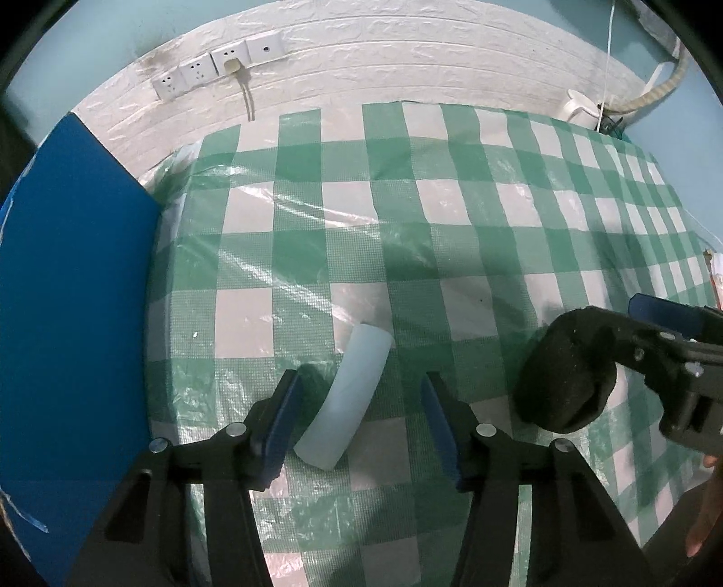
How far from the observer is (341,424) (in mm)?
112

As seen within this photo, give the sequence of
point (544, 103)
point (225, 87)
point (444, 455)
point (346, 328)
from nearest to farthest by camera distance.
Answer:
1. point (444, 455)
2. point (346, 328)
3. point (225, 87)
4. point (544, 103)

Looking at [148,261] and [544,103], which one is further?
[544,103]

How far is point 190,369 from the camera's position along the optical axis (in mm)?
115

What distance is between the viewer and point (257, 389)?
4.69 inches

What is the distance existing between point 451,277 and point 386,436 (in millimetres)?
91

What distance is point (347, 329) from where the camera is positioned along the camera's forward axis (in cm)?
13.5

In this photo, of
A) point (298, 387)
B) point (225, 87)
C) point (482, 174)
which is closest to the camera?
point (298, 387)

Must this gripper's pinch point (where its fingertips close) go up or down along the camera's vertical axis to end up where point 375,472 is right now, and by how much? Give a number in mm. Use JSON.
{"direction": "down", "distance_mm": 45}

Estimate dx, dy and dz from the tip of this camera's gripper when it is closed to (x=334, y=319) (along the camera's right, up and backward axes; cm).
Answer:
(-1.2, 2.7, -0.5)

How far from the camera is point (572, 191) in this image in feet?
0.548

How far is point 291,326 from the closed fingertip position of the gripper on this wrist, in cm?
4.1

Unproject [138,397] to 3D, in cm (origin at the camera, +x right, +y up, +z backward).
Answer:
(-11.9, -5.0, -10.9)

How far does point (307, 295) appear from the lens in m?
0.138

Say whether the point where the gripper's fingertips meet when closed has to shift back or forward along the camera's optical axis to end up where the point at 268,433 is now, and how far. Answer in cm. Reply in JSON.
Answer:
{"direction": "back", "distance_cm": 5.4}

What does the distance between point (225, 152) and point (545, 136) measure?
0.259 m

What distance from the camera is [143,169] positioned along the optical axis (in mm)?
600

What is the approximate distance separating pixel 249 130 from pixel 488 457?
0.740 feet

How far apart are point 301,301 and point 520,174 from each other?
0.180 meters

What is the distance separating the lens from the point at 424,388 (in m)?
0.112

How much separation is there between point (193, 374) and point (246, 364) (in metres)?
0.029

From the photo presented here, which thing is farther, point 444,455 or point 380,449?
point 380,449

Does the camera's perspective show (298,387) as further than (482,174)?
No

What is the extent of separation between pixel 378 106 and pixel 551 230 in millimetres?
153

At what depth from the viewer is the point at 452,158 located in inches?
6.49

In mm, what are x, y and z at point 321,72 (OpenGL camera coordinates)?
(-94, 566, -496)

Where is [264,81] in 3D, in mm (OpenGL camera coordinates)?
(-233, 545, -484)
